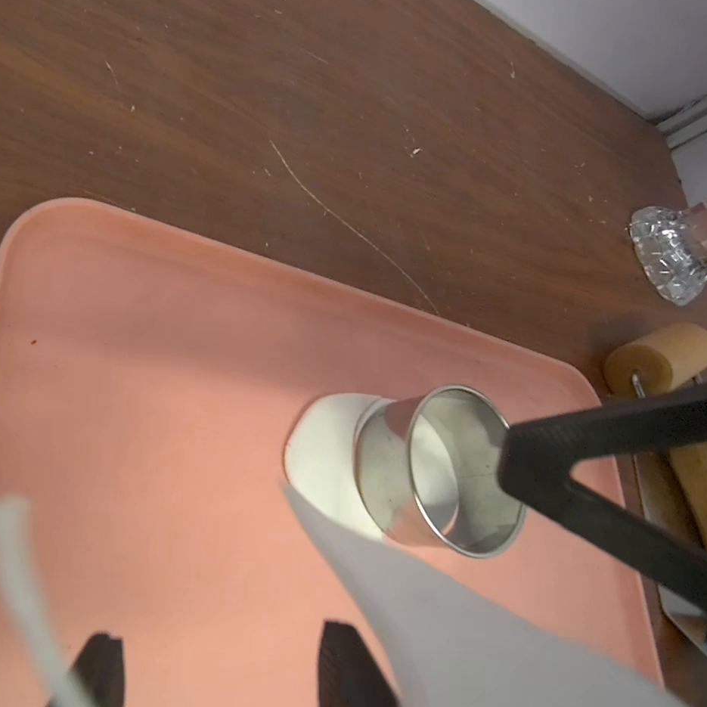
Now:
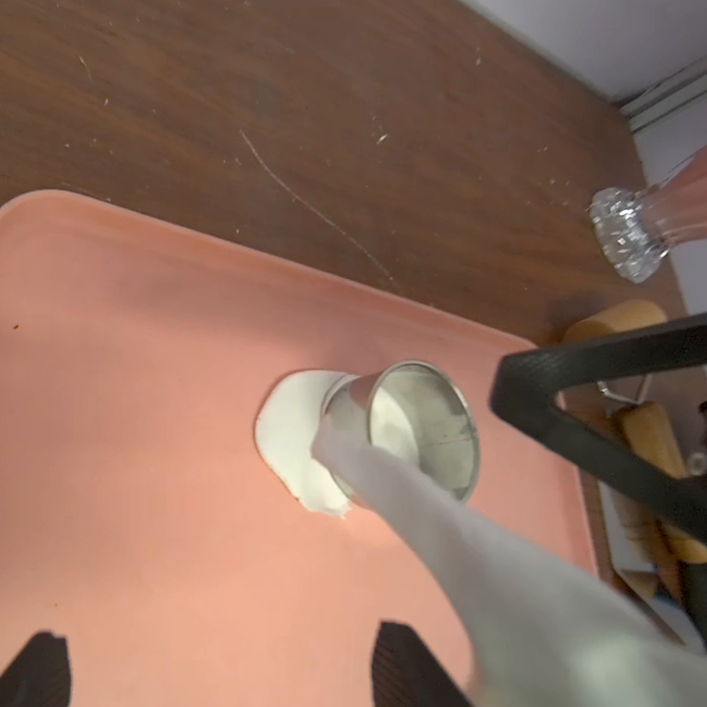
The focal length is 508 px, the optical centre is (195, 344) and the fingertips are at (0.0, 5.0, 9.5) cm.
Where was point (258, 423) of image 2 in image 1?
[288, 449]
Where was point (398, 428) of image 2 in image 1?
[436, 457]
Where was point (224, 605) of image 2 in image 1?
[250, 647]
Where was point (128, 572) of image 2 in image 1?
[148, 611]
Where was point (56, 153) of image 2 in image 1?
[79, 160]
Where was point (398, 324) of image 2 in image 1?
[435, 345]
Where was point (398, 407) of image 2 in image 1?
[437, 436]
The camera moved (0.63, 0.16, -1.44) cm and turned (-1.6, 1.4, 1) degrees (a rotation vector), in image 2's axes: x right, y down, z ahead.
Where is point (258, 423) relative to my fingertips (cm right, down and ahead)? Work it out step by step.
Match in image 1: (288, 449)
Lens distortion: small
Without the rotation = (288, 449) rotated by (1.6, -1.4, -1) degrees = (276, 432)
Disparity in x = 276 − 258 = 18 px
Pixels from centre = 276 − 195 = 81 px
Depth = (focal length × move right − pixels from centre × move ahead) / disparity = (508 × 0.63 − 81 × (-1.44)) / 18 = (320.04 − (-116.64)) / 18 = 436.68 / 18 = 24.3 cm
Right of the camera ≈ 3.0 cm
Down from the camera ≈ 3.5 cm
From the fingertips = (right, down, depth) − fingertips = (3.0, 3.5, 24.3) − (0.0, 5.0, 9.5) = (3.0, -1.5, 14.8) cm
Between the fingers? no
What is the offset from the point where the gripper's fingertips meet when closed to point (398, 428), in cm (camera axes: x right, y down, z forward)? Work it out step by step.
Match in image 1: (436, 457)
Lens distortion: small
Without the rotation = (436, 457) rotated by (1.6, -1.4, -1) degrees = (421, 437)
Disparity in x = 421 − 398 = 23 px
Pixels from centre = 421 − 195 = 226 px
Depth = (focal length × move right − pixels from centre × move ahead) / disparity = (508 × 0.63 − 226 × (-1.44)) / 23 = (320.04 − (-325.44)) / 23 = 645.48 / 23 = 28.1 cm
Right of the camera ≈ 11.2 cm
Down from the camera ≈ 4.3 cm
From the fingertips = (right, down, depth) − fingertips = (11.2, 4.3, 28.1) − (0.0, 5.0, 9.5) = (11.2, -0.7, 18.6) cm
Between the fingers? no
